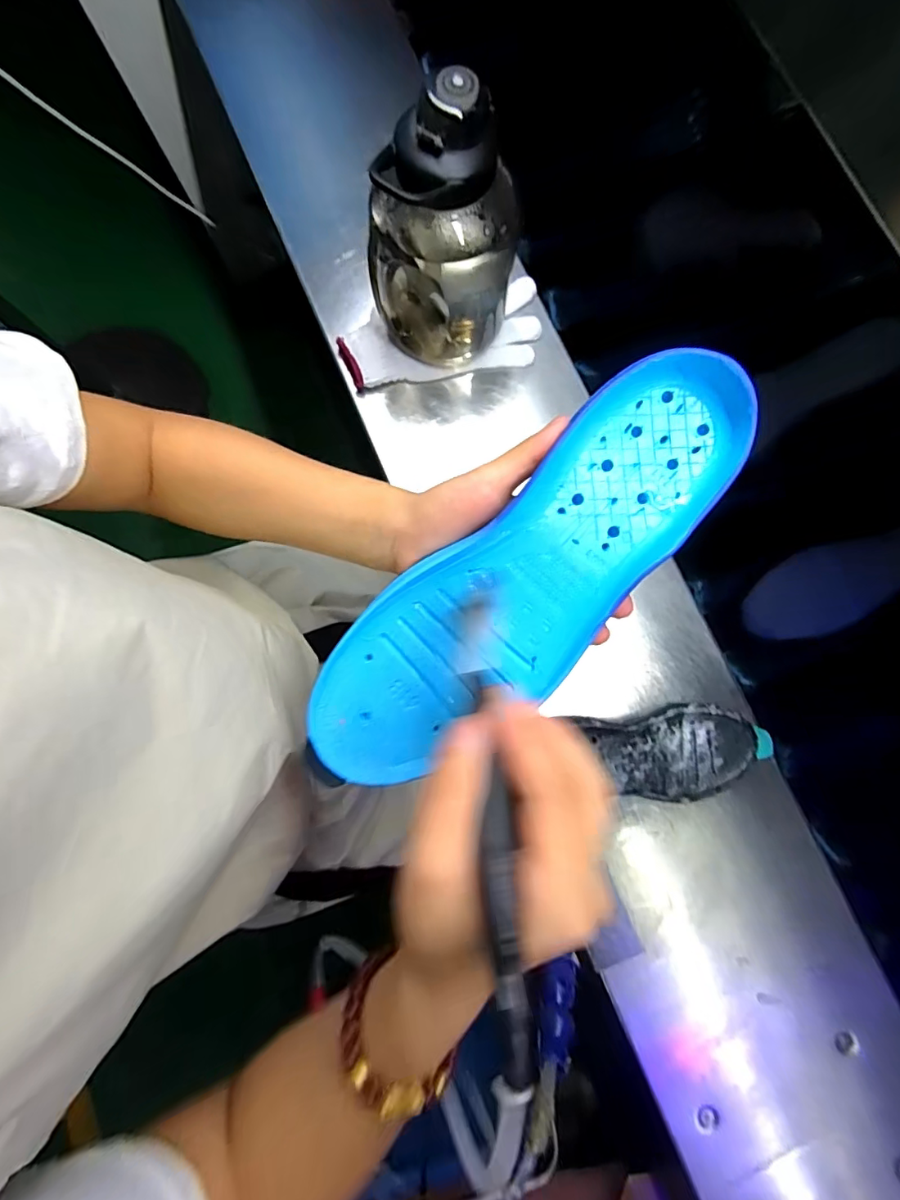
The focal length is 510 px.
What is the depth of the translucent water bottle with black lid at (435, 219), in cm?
45.6
